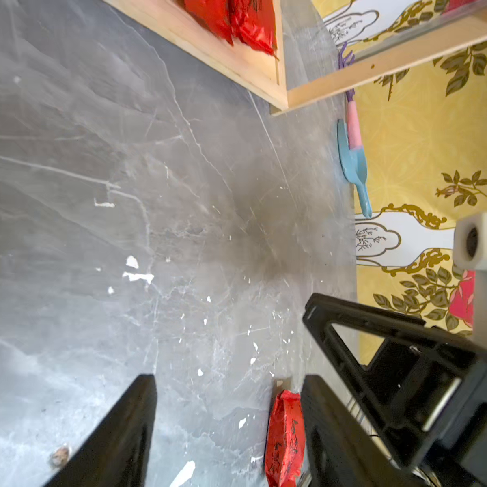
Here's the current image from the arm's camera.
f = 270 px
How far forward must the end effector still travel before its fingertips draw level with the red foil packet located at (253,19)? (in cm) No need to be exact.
22

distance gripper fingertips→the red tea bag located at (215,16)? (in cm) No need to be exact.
23

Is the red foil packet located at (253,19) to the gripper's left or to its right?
right

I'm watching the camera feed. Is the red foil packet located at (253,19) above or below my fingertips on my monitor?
above

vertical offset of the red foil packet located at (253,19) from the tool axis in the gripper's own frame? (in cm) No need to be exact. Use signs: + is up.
14

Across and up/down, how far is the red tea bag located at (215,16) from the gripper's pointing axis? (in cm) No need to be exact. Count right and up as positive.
(-1, 13)

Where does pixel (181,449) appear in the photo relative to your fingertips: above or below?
below

